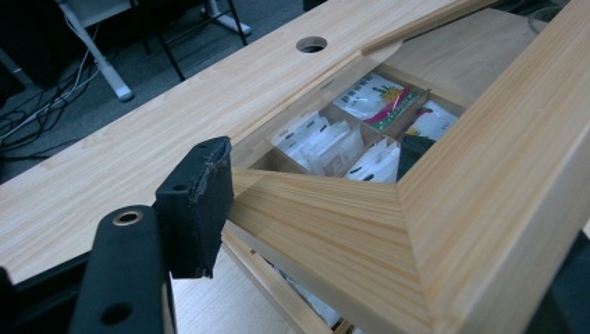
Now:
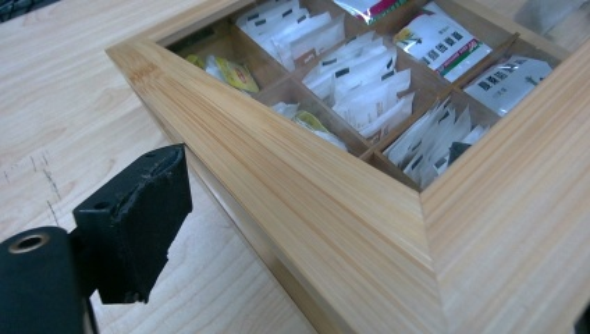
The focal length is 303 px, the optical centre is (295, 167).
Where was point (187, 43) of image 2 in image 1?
hidden
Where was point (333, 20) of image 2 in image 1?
[350, 127]
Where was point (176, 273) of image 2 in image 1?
out of view
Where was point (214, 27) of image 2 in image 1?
[254, 146]
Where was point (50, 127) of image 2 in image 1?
hidden
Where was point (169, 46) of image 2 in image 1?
hidden
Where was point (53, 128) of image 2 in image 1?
hidden
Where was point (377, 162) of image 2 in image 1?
hidden
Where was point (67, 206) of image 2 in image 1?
hidden
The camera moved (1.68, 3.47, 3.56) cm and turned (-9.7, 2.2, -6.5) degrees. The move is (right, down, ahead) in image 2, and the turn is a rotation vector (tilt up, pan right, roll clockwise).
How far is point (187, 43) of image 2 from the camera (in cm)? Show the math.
Same point in image 1: hidden, so can't triangulate
Depth ≈ 20.4 cm
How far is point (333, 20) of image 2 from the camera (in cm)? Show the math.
Same point in image 1: (350, 127)
Lens distortion: small
With the camera's turn undone = (350, 127) rotated by (9.7, -2.2, 6.5) degrees = (347, 80)
Parallax in y = 80 − 20 = 60 px
Pixels from centre = 80 − 167 = -87 px
Depth = (focal length × move down − pixels from centre × move ahead) / parallax = (303 × 3.47 − (-87) × 3.56) / 60 = (1051.41 − (-309.72)) / 60 = 1361.13 / 60 = 22.7 cm
